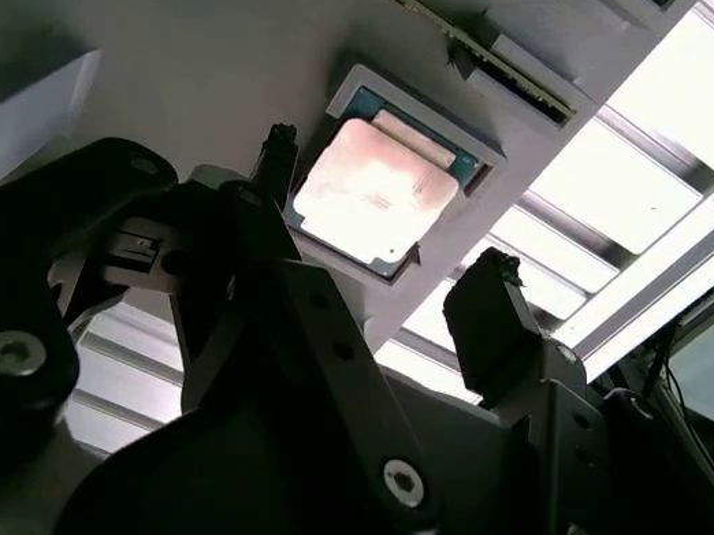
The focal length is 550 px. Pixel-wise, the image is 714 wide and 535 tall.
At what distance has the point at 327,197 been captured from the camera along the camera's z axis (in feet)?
0.576

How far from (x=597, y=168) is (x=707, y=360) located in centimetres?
125.7

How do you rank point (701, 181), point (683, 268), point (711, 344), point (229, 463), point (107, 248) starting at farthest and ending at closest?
point (711, 344)
point (683, 268)
point (701, 181)
point (107, 248)
point (229, 463)

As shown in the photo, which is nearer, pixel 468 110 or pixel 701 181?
pixel 468 110

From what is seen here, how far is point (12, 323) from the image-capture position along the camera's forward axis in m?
0.063

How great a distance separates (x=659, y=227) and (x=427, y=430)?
6.58 inches

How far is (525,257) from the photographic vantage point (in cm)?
21.6

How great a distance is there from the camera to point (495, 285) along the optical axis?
0.457ft

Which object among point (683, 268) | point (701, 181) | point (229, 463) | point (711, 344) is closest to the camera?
point (229, 463)

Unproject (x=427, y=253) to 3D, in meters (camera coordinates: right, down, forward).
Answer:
(0.026, -0.005, 0.204)

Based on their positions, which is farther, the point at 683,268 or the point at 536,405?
the point at 683,268

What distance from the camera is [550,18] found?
15.6 centimetres

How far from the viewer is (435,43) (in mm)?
161

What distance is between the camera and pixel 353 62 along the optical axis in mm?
164

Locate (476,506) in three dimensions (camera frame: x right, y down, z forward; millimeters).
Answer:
(16, 31, 72)

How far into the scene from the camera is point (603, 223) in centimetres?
20.5

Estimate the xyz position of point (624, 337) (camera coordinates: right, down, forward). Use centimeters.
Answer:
(11.6, 3.0, 23.8)

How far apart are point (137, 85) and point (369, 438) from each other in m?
0.147

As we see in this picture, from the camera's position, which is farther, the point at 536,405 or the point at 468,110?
the point at 468,110

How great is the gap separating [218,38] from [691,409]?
1492 millimetres

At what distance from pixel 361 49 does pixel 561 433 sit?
0.402ft

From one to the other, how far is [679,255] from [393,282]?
11.4 centimetres

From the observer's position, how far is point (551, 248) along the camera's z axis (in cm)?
21.2
